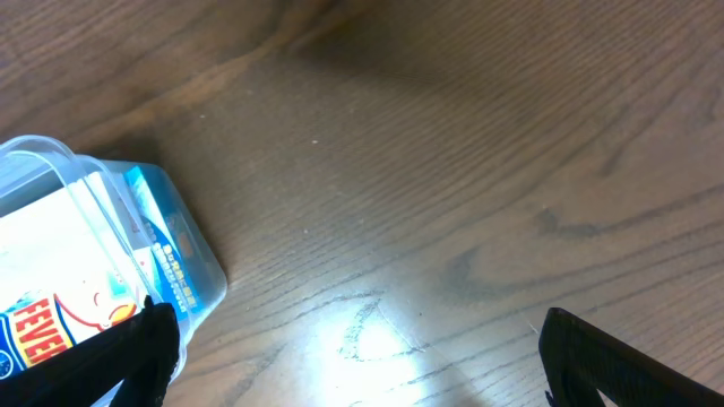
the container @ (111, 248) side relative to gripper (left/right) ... Left
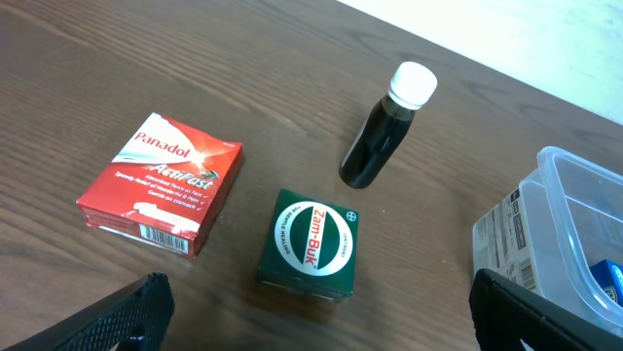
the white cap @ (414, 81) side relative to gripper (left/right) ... Right
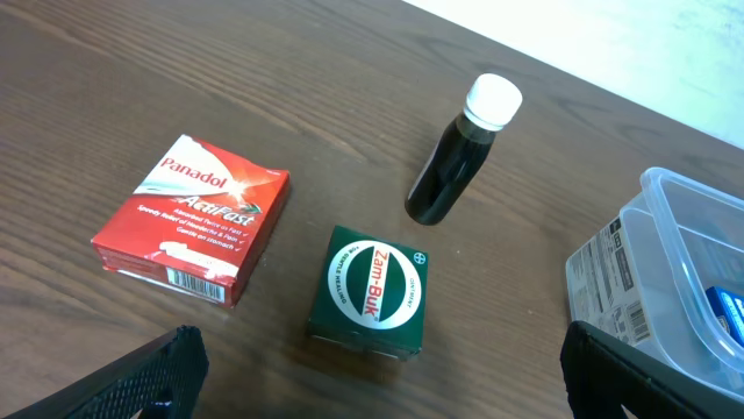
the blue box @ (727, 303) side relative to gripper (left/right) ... Right
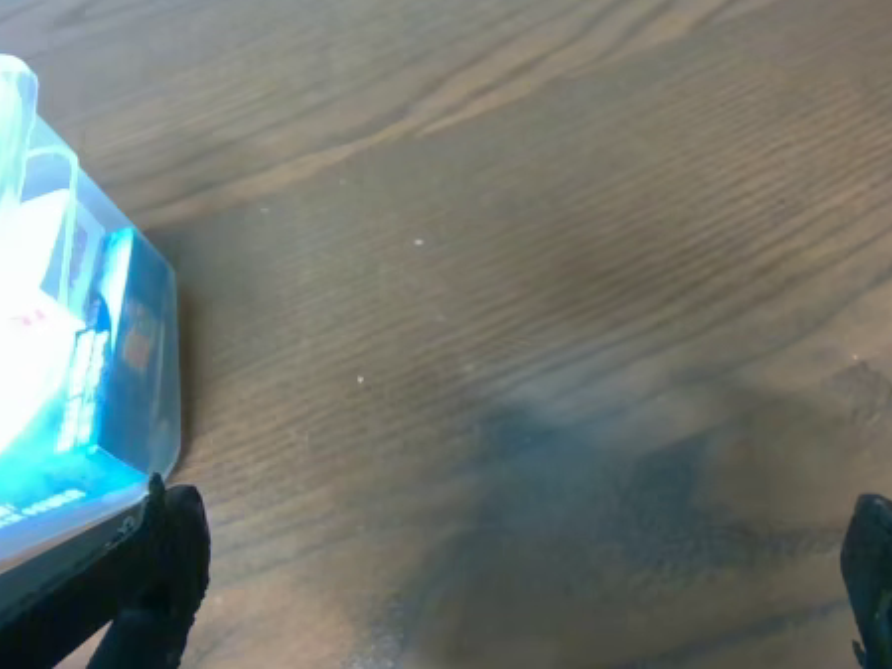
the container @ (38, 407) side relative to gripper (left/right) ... Left
